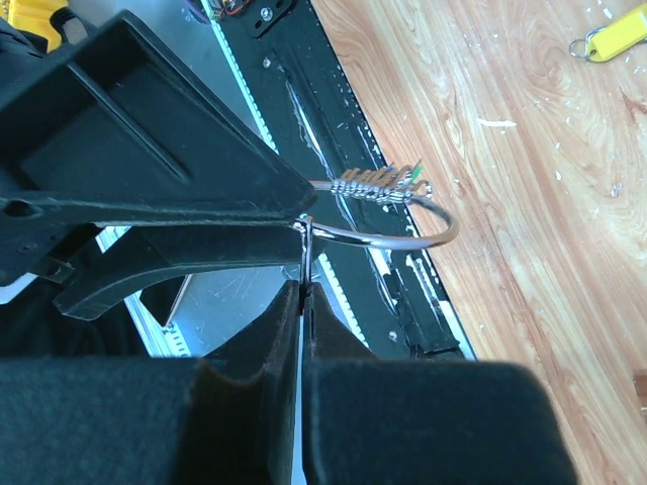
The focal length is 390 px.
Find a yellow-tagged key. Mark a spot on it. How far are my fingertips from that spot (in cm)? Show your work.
Where the fingertips would meet: at (303, 291), depth ≈ 14.9 cm
Yellow-tagged key: at (628, 30), depth ≈ 29.2 cm
Forward = object depth − fingertip depth = 29.2 − 14.9 = 14.3 cm
Right of the fingertips ≈ 23.6 cm
Down from the fingertips ≈ -17.6 cm
Distance = √(forward² + right² + down²) = √(14.3² + 23.6² + (-17.6)²) = 32.7 cm
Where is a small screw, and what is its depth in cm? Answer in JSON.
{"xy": [264, 14], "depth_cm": 44.5}
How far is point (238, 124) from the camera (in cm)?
11.6
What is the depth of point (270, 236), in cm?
16.6
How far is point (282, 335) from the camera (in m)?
0.09
